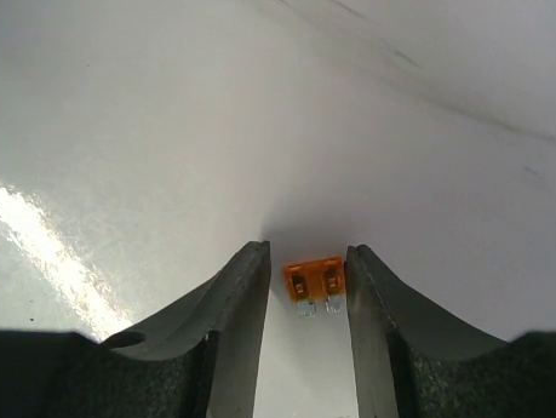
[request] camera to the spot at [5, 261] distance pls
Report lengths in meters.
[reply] I'd say 0.157 meters.
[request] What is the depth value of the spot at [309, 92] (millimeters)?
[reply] 142 millimeters or so.
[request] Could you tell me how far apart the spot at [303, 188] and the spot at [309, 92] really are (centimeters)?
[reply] Approximately 2.9 centimeters.
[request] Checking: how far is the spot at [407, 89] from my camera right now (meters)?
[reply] Roughly 0.141 meters.
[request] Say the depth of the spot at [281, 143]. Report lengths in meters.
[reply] Approximately 0.146 meters.
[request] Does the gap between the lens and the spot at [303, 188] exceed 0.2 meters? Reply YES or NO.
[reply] NO
